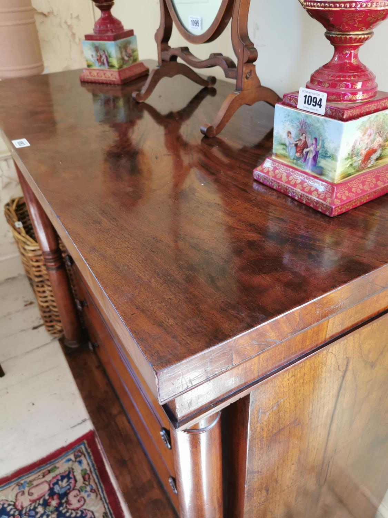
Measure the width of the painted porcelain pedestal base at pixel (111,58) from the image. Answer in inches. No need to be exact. 5
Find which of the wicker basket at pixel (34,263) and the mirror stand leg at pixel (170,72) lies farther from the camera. wicker basket
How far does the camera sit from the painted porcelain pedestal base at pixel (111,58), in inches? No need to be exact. 61
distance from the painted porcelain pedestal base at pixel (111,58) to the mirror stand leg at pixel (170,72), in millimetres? 204
